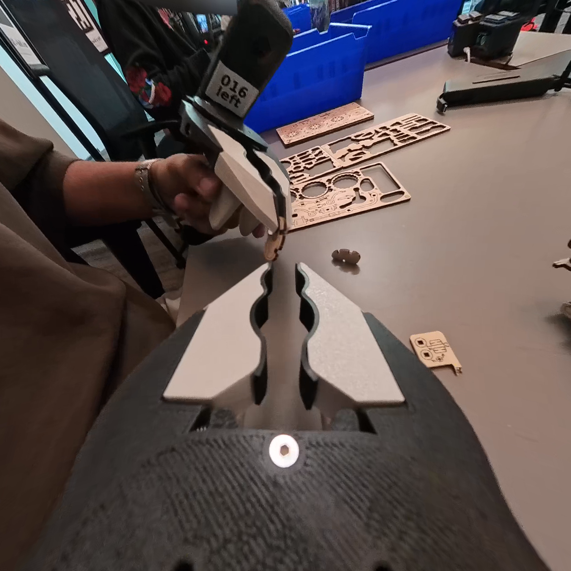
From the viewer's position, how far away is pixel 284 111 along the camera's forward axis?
0.485 metres

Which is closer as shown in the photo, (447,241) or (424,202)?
(447,241)

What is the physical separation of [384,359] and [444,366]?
4.54 inches

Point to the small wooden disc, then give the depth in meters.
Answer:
(274,244), 0.156 meters

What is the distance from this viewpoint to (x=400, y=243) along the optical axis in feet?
0.766

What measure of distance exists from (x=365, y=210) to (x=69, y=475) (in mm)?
331

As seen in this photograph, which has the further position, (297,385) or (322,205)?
(322,205)

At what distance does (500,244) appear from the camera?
0.680ft

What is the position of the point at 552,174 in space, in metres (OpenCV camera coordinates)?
(0.274, -0.114, 0.246)

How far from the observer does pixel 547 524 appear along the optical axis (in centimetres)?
10.8

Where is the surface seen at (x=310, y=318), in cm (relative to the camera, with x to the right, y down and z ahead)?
(1.0, 1.4, 10.1)

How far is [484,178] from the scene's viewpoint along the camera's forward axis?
264 millimetres

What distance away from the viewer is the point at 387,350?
0.255 feet

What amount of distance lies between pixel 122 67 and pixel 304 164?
0.946m

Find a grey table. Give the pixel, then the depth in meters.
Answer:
[463, 247], 0.214 meters

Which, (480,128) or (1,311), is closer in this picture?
(1,311)

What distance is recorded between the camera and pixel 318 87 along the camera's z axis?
466mm

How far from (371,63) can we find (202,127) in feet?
2.445

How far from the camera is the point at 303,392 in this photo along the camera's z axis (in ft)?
0.504
